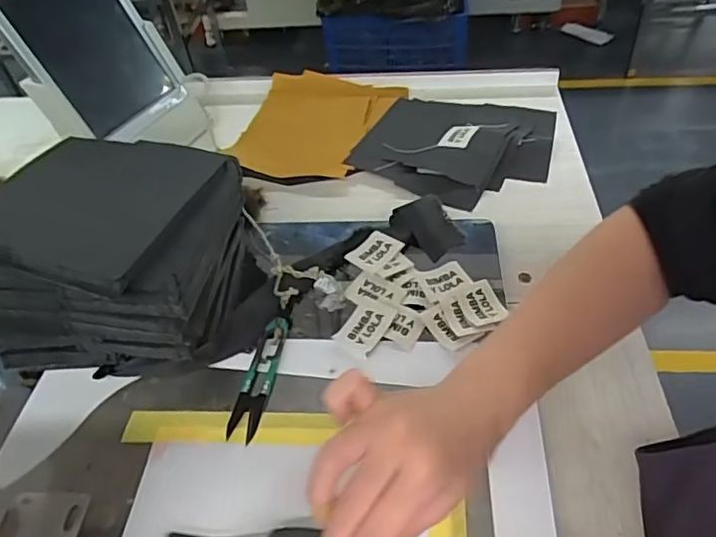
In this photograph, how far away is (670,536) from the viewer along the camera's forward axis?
0.31m

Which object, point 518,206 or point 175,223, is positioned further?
point 518,206

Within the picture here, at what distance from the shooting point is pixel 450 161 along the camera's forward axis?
638 millimetres

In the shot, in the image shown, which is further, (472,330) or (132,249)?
(472,330)

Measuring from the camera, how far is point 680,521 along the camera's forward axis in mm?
295

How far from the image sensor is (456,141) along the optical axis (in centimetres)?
66.1

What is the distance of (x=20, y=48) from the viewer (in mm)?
557

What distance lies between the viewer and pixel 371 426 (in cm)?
30.7

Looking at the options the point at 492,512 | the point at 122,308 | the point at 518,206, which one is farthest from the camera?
the point at 518,206

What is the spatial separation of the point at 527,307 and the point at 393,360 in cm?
12.9

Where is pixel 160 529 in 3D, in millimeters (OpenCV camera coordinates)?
(-128, 169, 394)

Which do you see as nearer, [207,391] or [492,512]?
[492,512]

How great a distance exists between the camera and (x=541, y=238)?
57.6cm

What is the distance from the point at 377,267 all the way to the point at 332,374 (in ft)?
0.36

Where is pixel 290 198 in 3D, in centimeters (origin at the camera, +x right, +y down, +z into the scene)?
(-7.2, -7.6, 62.1)

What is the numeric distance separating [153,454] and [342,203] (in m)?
0.30

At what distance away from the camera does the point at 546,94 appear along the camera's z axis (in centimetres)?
75.2

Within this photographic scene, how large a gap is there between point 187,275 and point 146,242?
1.48 inches

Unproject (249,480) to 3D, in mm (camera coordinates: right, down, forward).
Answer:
(-74, 144, 408)

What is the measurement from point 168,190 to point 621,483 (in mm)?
394

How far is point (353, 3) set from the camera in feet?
6.68

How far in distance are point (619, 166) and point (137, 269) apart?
1985 mm

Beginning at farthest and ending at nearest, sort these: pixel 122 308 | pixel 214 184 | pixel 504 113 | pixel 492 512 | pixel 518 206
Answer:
pixel 504 113
pixel 518 206
pixel 214 184
pixel 122 308
pixel 492 512
